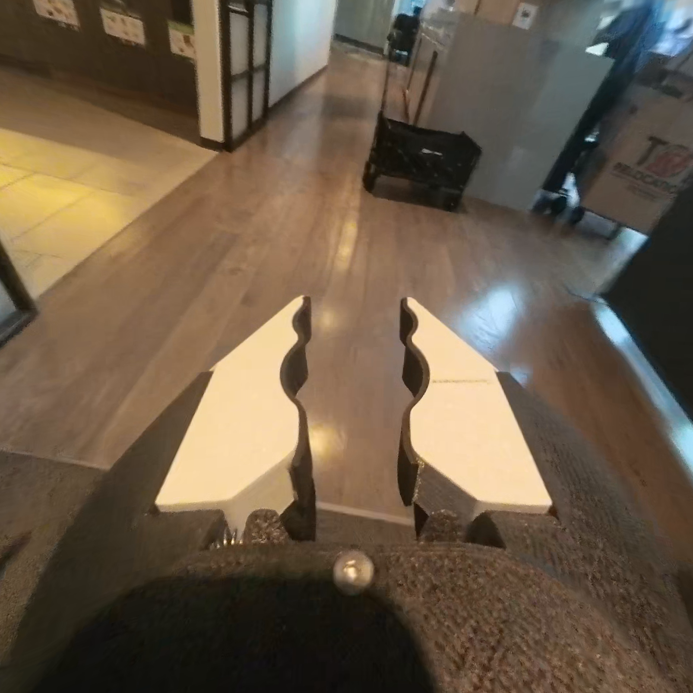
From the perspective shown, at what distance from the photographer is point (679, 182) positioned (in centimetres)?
232.2

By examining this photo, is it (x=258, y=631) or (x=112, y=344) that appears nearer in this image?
(x=258, y=631)

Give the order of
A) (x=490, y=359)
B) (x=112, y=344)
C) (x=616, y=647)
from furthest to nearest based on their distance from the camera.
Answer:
(x=490, y=359), (x=112, y=344), (x=616, y=647)

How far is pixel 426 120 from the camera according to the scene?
2593mm

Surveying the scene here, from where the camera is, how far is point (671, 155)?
2257 millimetres

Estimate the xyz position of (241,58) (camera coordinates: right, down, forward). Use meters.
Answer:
(-0.720, -1.996, 2.330)

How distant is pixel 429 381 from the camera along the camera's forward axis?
0.091m

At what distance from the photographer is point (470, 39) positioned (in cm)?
222.0

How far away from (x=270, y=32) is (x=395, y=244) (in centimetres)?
226.9

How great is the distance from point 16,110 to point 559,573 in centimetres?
345.1

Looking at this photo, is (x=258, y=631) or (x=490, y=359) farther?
(x=490, y=359)

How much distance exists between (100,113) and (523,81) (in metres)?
3.043

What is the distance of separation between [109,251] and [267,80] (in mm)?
2445

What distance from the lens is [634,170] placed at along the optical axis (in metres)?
2.397

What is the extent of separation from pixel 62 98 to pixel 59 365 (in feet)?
8.721

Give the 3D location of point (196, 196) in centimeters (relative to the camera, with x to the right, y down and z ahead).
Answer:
(-84.7, -86.2, 197.0)

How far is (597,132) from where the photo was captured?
2.918 m

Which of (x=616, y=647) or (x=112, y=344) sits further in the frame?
(x=112, y=344)

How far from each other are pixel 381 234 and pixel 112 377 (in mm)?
1608

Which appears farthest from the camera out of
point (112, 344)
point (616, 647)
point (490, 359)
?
point (490, 359)

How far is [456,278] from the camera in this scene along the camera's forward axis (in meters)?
1.953

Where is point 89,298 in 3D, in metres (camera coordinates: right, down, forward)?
(-0.943, -0.183, 1.305)

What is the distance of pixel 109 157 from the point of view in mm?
2076
